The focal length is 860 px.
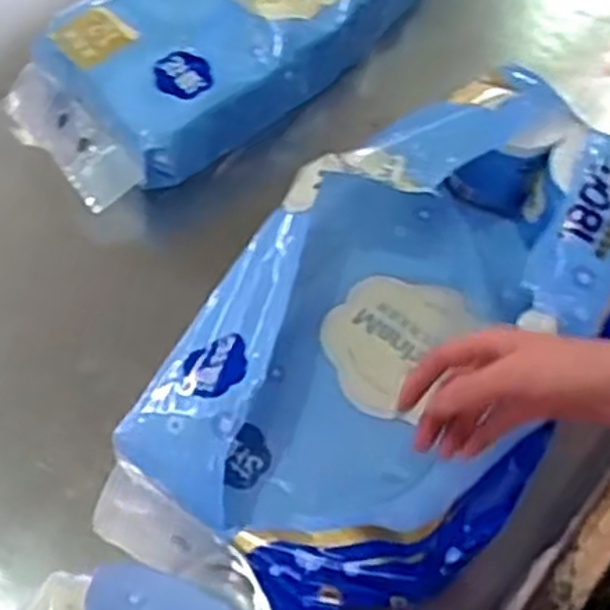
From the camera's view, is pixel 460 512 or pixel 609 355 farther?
pixel 460 512

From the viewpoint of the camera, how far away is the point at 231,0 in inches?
36.70

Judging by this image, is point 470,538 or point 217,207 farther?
point 217,207

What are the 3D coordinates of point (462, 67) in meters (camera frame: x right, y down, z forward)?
(0.215, -0.330, 1.218)

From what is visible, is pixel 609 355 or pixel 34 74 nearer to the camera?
pixel 609 355

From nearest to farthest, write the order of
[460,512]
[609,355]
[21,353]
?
[609,355], [460,512], [21,353]

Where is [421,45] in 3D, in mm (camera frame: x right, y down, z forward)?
(158, -355, 1187)

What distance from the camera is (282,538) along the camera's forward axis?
687mm

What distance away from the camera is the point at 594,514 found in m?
0.669

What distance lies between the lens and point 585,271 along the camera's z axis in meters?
0.838

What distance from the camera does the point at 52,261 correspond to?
0.882 metres

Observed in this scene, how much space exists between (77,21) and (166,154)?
0.186 metres

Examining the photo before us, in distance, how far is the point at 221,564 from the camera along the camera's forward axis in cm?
76.2

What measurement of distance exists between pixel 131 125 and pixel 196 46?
112mm

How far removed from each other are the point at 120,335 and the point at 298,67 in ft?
1.119

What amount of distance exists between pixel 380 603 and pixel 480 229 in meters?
0.427

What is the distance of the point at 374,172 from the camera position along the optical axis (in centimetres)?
83.7

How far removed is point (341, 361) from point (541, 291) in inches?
7.61

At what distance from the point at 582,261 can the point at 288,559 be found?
38.6 centimetres

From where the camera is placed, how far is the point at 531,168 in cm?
92.7

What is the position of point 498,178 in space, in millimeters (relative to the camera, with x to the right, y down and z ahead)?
(198, -135, 942)

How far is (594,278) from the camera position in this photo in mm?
835

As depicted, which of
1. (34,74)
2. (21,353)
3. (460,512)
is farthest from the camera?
(34,74)
